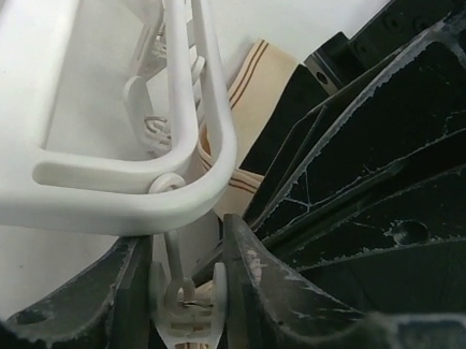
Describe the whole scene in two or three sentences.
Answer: A close-up view shows part of a white plastic frame with small pale pieces attached to it, against a light background. A cream band with brown stripes is behind the frame, and scuffed black parts fill the right side. Dark gripper fingers are at the bottom, near a pale hanging piece.
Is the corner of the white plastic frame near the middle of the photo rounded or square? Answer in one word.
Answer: Rounded
Quick one: depth of the small dangling clip @ (192, 306)? In millimetres, please.
Answer: approx. 137 mm
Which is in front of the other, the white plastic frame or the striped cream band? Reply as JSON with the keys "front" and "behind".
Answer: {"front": "white plastic frame", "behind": "striped cream band"}
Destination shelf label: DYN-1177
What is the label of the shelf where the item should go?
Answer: The item should go to the shelf labelled DYN-1177.
